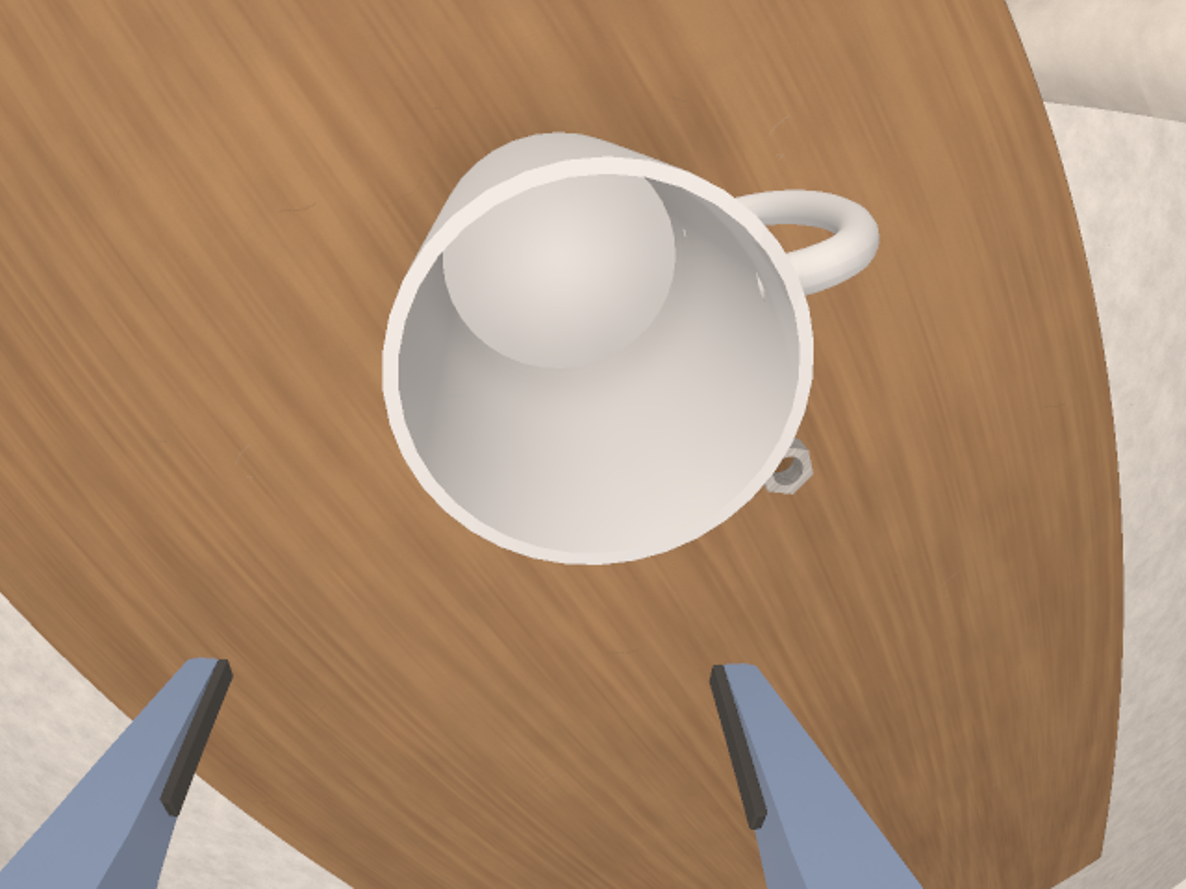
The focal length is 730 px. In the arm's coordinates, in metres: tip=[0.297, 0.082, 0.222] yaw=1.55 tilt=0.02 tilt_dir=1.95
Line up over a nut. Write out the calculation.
Nut: pixel (794, 473)
Where the gripper would land: (480, 398)
Error right in the image ≈ 0.121 m
Error up in the image ≈ -0.028 m
Image right, in the arm's axes = (cos(yaw), sin(yaw)) = (cos(1.55), sin(1.55)) = (0.021, 1.000)
Image up, in the arm's axes = (-sin(yaw), cos(yaw)) = (-1.000, 0.021)
Move = error right × image right + error up × image up = 0.121 × (0.021, 1.000) + (-0.028) × (-1.000, 0.021) = (0.031, 0.120) m
New position = tip + move = (0.297, 0.082) + (0.031, 0.120) = (0.328, 0.202) m
Length of the move = √(0.031² + 0.120²) = 0.124 m
Lined up already (within 0.02 m)? 0.124 ≥ 0.02, so no
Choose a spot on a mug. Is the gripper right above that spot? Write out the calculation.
Mug: pixel (606, 347)
Where the gripper would land: (480, 398)
Error right in the image ≈ 0.044 m
Error up in the image ≈ 0.021 m
Image right, in the arm's axes = (cos(yaw), sin(yaw)) = (cos(1.55), sin(1.55)) = (0.021, 1.000)
Image up, in the arm's axes = (-sin(yaw), cos(yaw)) = (-1.000, 0.021)
Move = error right × image right + error up × image up = 0.044 × (0.021, 1.000) + 0.021 × (-1.000, 0.021) = (-0.020, 0.044) m
New position = tip + move = (0.297, 0.082) + (-0.020, 0.044) = (0.277, 0.126) m
Length of the move = √((-0.020)² + 0.044²) = 0.048 m
Lined up (within 0.02 m)? 0.048 ≥ 0.02, so no
